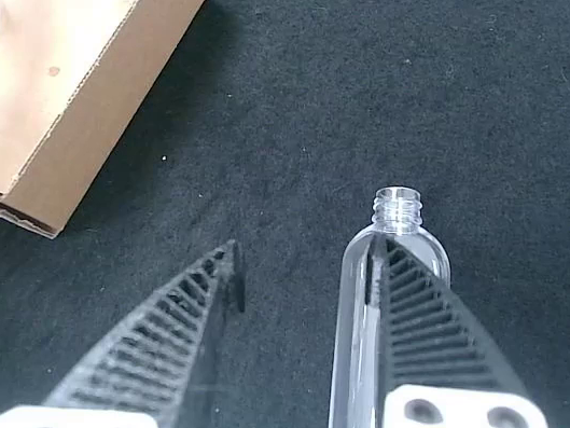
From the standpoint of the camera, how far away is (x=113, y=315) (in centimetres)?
21.7

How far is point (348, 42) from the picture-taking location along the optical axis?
25.2 centimetres

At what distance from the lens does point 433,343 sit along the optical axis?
99 millimetres

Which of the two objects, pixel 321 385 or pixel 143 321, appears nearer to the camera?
pixel 143 321

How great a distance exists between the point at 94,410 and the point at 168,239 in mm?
146

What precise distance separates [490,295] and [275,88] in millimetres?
140

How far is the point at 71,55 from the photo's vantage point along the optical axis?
0.835ft

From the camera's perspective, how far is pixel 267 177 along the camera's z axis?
0.763 ft

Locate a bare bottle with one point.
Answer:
(357,339)

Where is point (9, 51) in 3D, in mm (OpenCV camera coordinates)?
(-147, -87, 257)

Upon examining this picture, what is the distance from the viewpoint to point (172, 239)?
0.226 m

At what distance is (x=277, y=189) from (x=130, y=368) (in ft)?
0.485

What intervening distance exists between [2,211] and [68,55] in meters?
0.107

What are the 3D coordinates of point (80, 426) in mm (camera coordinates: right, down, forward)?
(-31, 32, 76)

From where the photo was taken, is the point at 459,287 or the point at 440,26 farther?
the point at 440,26

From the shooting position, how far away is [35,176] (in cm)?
19.1

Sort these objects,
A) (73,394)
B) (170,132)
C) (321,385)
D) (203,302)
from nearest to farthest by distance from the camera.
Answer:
(73,394)
(203,302)
(321,385)
(170,132)

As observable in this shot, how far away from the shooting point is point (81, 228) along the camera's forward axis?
0.753 feet
